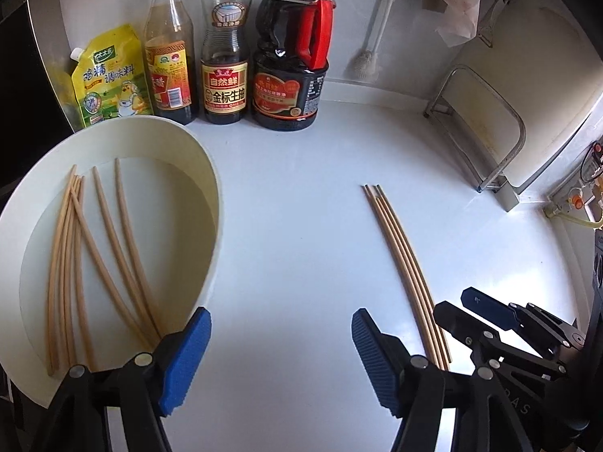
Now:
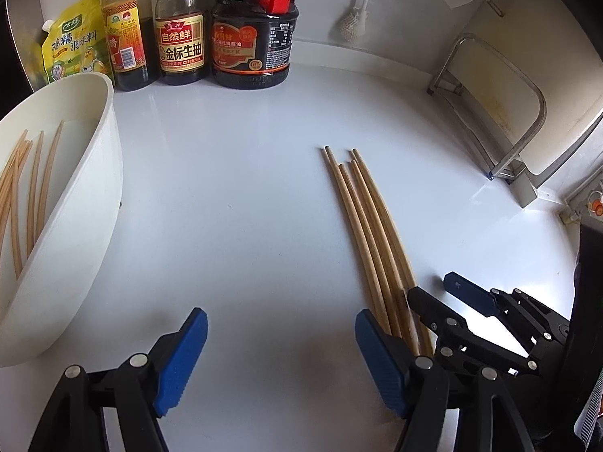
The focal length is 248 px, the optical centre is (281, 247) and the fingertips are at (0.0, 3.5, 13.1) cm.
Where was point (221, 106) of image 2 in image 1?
[263, 146]
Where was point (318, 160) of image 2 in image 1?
[362, 197]
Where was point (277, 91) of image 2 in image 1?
[310, 132]
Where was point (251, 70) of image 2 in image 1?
[292, 116]
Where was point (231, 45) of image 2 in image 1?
[276, 94]
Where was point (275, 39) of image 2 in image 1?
[312, 90]
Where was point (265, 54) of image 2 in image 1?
[304, 103]
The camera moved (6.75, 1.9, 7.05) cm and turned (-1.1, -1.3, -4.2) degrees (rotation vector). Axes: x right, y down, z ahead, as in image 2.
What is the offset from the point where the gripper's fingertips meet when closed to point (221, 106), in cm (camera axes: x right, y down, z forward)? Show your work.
In image 1: (263, 146)
Lens distortion: too large to triangulate
Estimated depth ≈ 23.4 cm
Right of the camera ≈ -6.6 cm
Down from the camera ≈ -15.4 cm
Offset = (right, down, depth) − fingertips = (-6.6, -15.4, 23.4) − (0.0, 3.5, 13.1) = (-6.6, -18.9, 10.3) cm
Is that point where the fingertips would close? no
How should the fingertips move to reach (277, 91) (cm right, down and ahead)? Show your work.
In image 1: (310, 132)
Lens distortion: too large to triangulate
Estimated depth ≈ 25.9 cm
Right of the camera ≈ -0.6 cm
Down from the camera ≈ -19.1 cm
Offset = (right, down, depth) − fingertips = (-0.6, -19.1, 25.9) − (0.0, 3.5, 13.1) = (-0.6, -22.6, 12.8) cm
Is that point where the fingertips would close? no
